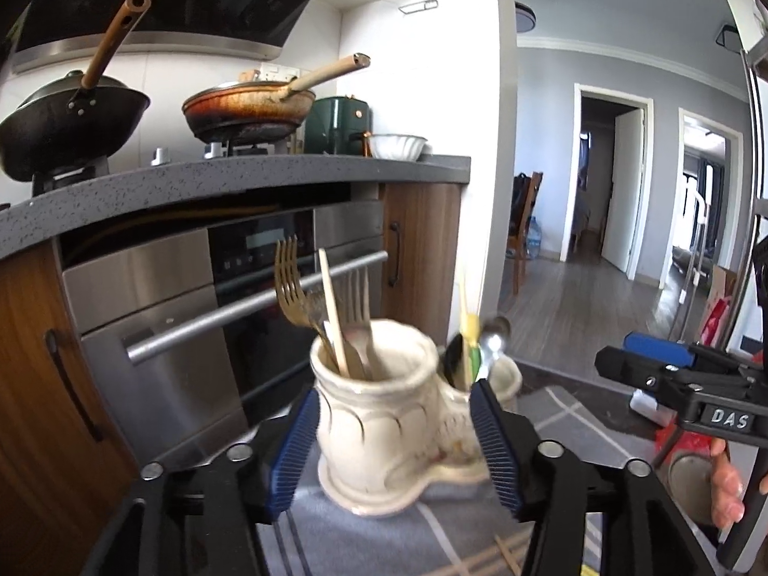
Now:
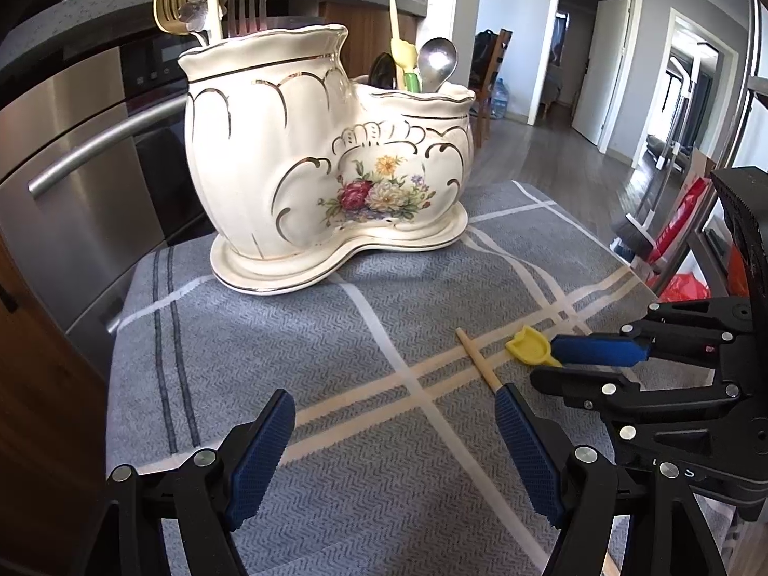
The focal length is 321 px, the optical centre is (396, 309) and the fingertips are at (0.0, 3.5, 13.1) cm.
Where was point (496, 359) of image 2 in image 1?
[519, 554]
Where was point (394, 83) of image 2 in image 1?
[463, 360]
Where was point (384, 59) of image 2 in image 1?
[455, 342]
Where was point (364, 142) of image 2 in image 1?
[444, 432]
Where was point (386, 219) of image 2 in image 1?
[451, 464]
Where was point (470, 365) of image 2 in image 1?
[501, 558]
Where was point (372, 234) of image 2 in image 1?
[440, 471]
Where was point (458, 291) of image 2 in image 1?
[497, 507]
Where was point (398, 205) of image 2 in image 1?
[461, 461]
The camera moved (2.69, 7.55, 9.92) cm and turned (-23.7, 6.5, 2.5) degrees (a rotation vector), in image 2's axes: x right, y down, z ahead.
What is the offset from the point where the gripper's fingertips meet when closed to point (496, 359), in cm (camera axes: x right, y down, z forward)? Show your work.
Match in image 1: (519, 554)
Lens distortion: too large to triangulate
Depth ≈ 17.4 cm
Right of the camera ≈ 5.7 cm
Down from the camera ≈ 2.8 cm
Offset = (right, down, depth) - fingertips = (5.7, 2.8, 17.4) - (0.0, 3.5, 13.1) = (5.7, -0.7, 4.3) cm
Would closing now pinch that exact spot? no
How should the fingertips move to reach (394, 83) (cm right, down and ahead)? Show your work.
Match in image 1: (463, 360)
Lens distortion: too large to triangulate
Depth ≈ 17.5 cm
Right of the camera ≈ -0.1 cm
Down from the camera ≈ -15.1 cm
Offset = (right, down, depth) - fingertips = (-0.1, -15.1, 17.5) - (0.0, 3.5, 13.1) = (-0.1, -18.6, 4.4) cm
Would closing now pinch that exact spot? no
